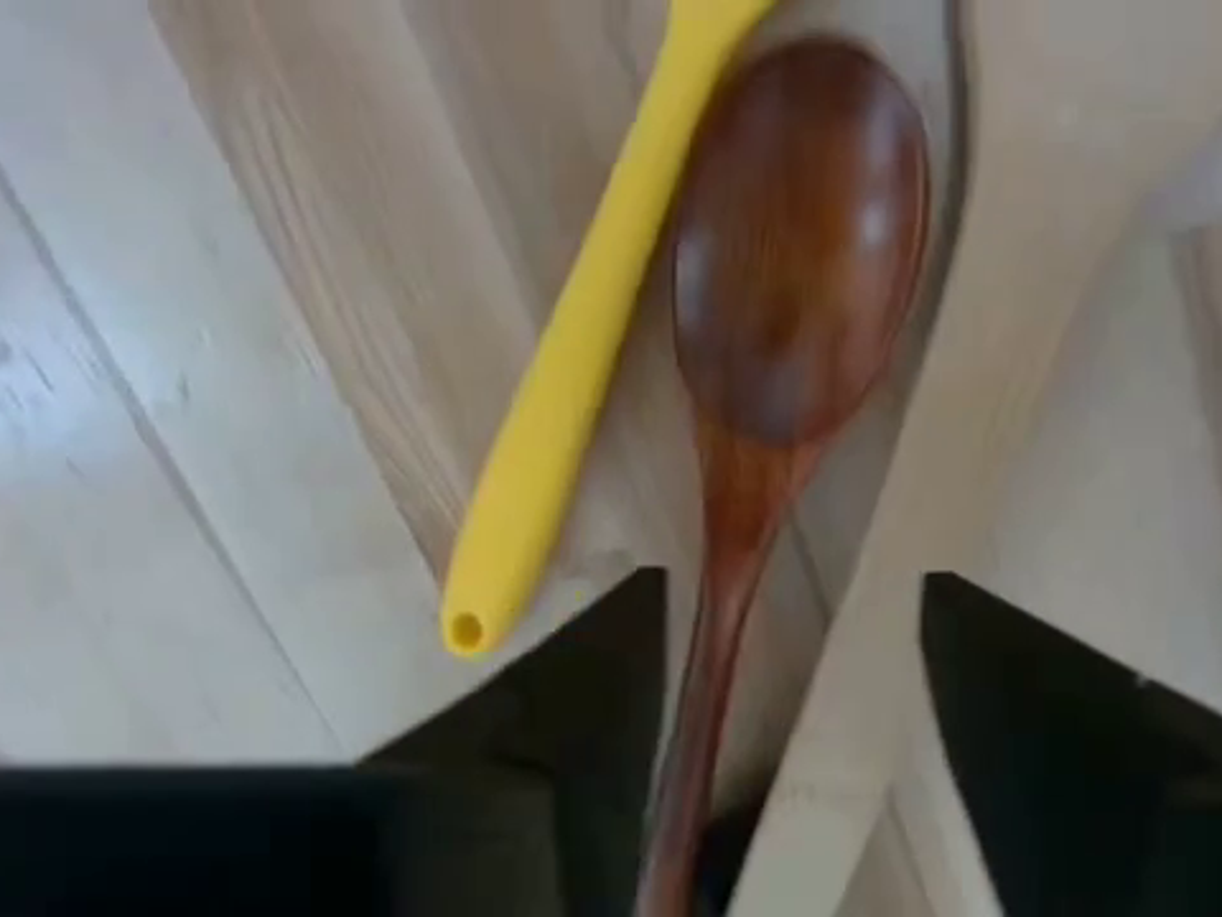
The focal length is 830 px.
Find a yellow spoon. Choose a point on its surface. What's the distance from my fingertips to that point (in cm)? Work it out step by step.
Where the fingertips would meet: at (799, 604), depth ≈ 10.9 cm
Yellow spoon: at (528, 475), depth ≈ 15.8 cm
Forward = object depth - fingertip depth = 15.8 - 10.9 = 4.9 cm
Right of the fingertips ≈ -4.7 cm
Down from the fingertips ≈ -1.6 cm
Total distance = sqrt(forward^2 + right^2 + down^2) = sqrt(4.9^2 + (-4.7)^2 + (-1.6)^2) = 7.0 cm
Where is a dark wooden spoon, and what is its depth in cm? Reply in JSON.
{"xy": [800, 217], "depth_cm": 12.9}
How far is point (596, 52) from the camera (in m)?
0.14
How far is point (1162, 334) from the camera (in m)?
0.14
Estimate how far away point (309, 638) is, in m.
0.19
